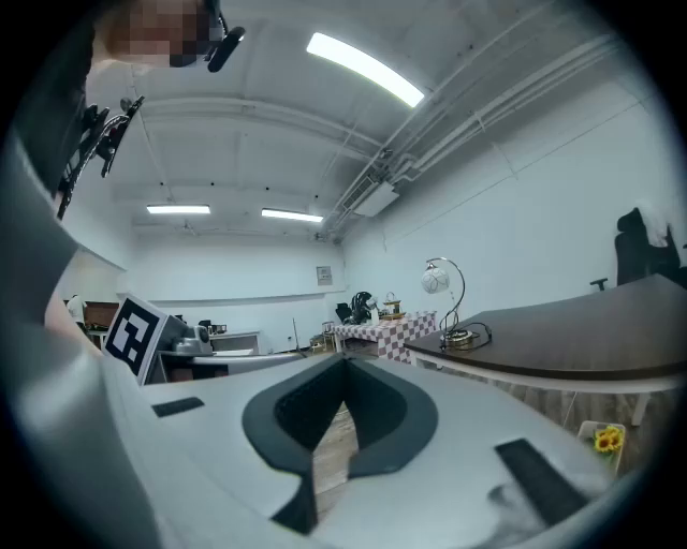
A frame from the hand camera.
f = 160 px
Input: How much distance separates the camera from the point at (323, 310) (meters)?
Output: About 4.19m
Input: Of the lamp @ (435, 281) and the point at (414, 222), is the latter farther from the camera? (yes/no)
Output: Yes
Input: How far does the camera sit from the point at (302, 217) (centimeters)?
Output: About 290cm
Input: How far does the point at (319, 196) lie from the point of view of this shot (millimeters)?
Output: About 3267mm
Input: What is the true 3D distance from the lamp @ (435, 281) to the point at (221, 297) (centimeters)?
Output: About 390cm
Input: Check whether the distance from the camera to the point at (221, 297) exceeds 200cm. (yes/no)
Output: Yes
